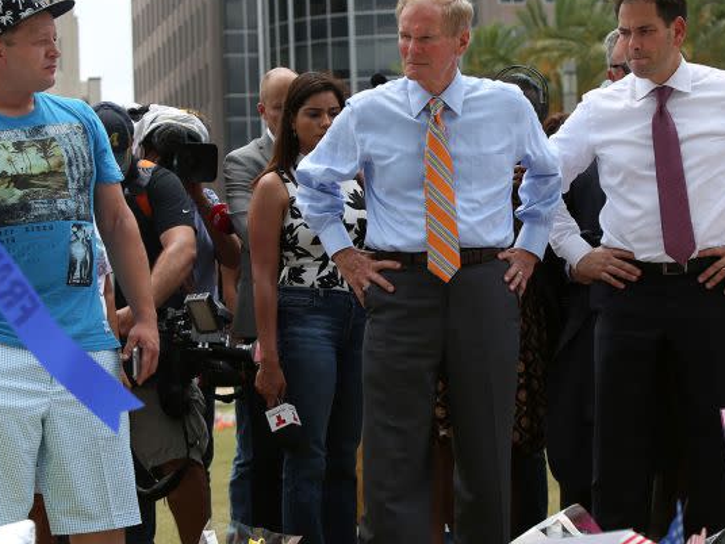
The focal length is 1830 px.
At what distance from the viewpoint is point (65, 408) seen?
515 cm

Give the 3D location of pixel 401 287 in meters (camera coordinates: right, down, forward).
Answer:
(0.12, 0.05, 5.76)

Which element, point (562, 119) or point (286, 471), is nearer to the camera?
point (286, 471)

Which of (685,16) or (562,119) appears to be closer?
(685,16)

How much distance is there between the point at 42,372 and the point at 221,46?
73.7 m

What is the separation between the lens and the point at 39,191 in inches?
201

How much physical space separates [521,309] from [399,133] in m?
1.39

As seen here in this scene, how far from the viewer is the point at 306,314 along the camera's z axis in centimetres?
667

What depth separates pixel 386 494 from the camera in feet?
19.0

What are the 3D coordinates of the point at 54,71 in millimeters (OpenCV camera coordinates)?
(-877, -573, 5259)

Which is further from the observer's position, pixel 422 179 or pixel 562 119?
pixel 562 119

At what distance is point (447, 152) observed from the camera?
576 cm

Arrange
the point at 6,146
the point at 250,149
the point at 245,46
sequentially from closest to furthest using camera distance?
the point at 6,146 → the point at 250,149 → the point at 245,46

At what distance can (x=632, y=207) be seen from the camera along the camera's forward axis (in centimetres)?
623

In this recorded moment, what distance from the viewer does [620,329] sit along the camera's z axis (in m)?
6.17

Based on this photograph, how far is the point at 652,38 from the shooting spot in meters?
6.30

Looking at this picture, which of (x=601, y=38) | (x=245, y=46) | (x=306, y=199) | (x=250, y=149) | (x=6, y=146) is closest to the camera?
(x=6, y=146)

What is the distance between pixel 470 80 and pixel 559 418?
5.22 feet

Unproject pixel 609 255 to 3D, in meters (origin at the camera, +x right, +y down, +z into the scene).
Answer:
(0.84, -0.06, 6.22)

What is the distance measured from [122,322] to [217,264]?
1.64 meters

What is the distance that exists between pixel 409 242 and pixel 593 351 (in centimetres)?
146

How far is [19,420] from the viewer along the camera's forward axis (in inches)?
200

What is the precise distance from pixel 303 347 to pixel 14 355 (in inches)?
66.3
